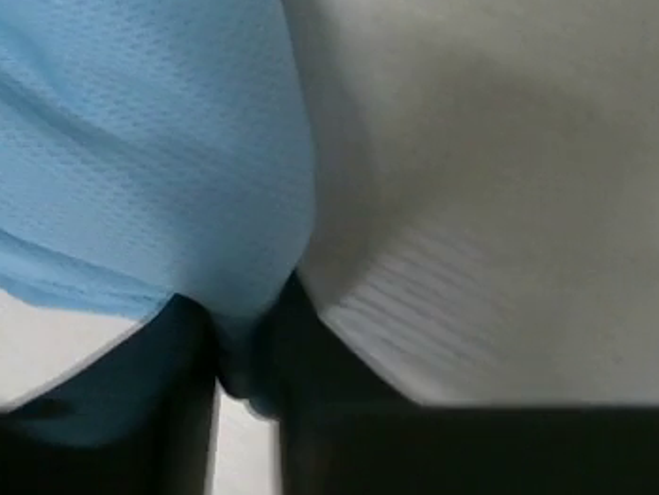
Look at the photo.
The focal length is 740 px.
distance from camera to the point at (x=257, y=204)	11.9 centimeters.
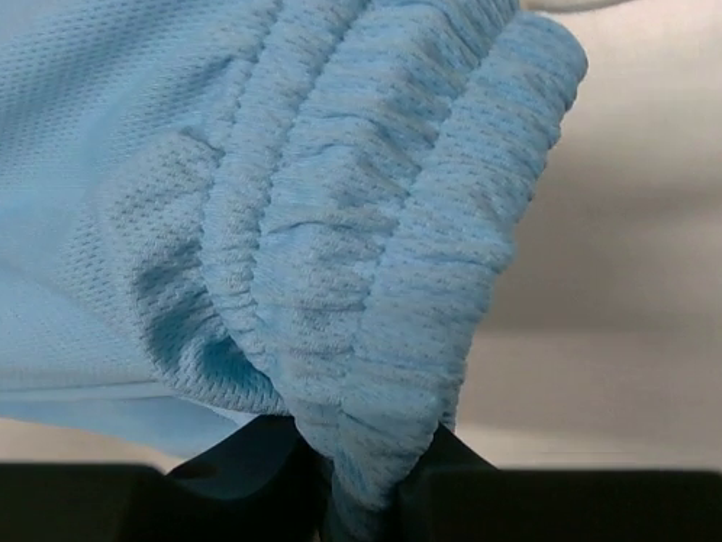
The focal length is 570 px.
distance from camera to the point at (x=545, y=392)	35.6 centimeters.
